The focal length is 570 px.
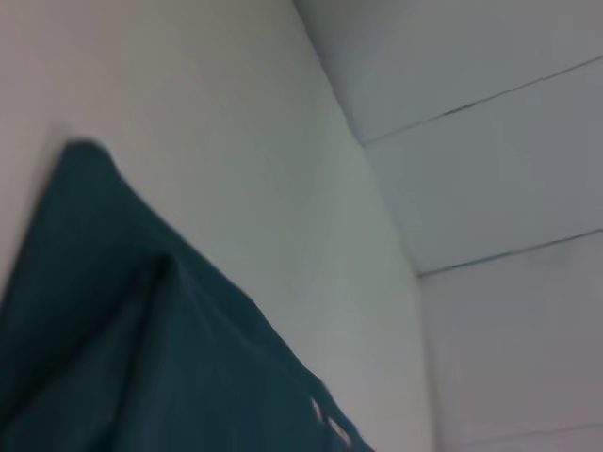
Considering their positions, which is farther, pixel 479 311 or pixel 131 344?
pixel 479 311

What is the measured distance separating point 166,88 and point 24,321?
0.724 feet

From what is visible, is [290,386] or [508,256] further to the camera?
[508,256]

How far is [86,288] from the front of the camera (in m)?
0.272

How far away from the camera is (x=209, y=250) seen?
39.4 cm

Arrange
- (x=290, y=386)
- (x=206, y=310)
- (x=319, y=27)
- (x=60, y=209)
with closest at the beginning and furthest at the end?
(x=60, y=209) → (x=206, y=310) → (x=290, y=386) → (x=319, y=27)

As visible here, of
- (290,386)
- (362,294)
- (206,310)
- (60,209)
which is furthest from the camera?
(362,294)

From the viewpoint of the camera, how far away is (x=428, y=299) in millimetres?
1170

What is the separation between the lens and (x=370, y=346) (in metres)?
0.706

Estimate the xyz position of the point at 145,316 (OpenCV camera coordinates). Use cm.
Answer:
(-7.9, 4.6, 30.4)

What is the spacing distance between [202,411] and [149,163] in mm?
153

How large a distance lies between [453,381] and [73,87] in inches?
35.59

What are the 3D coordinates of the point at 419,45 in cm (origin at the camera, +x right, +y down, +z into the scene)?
(18.7, -27.7, 86.8)

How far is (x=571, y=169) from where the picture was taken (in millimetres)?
1010

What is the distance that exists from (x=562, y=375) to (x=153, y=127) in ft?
2.742

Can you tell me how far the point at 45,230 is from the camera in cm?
26.2

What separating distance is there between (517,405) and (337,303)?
1.644 ft

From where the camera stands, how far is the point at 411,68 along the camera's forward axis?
894mm

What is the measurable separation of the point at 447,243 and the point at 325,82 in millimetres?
445

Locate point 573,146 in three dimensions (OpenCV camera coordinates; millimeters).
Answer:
(469, -141, 978)

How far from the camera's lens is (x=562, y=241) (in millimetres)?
1111

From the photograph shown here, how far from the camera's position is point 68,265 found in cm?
26.7
